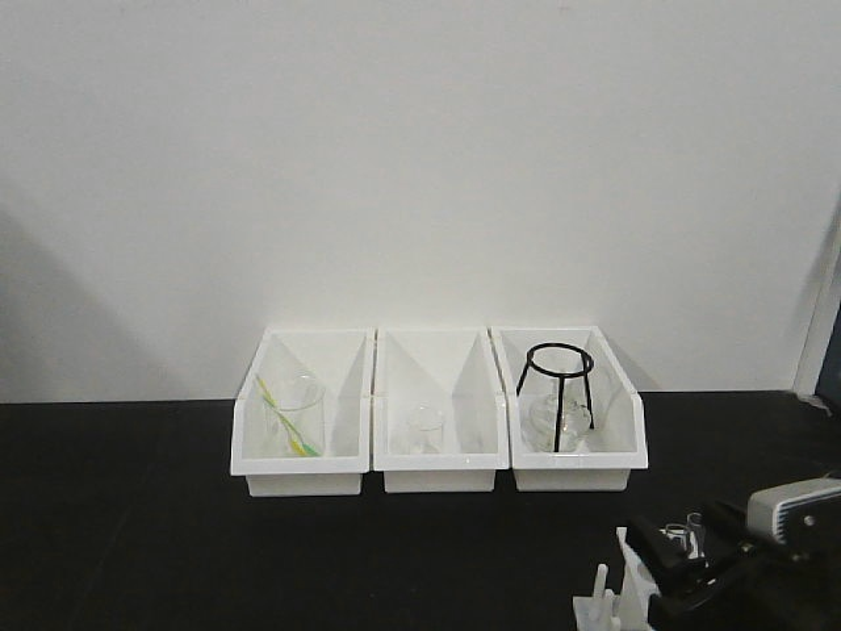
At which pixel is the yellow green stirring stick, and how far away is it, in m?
(295, 439), 0.836 m
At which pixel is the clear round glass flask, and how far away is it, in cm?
(539, 431), 84.0 cm
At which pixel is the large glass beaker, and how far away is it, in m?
(291, 405), 0.921 m
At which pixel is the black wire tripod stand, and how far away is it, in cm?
(581, 373), 93.5 cm
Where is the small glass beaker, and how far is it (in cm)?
(427, 421), 88.2 cm
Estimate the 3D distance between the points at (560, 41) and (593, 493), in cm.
54.0
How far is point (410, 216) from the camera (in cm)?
84.9
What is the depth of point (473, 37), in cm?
75.9
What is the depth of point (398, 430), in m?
0.879
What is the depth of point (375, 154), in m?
0.814
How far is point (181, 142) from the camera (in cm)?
80.6
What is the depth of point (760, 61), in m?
0.781
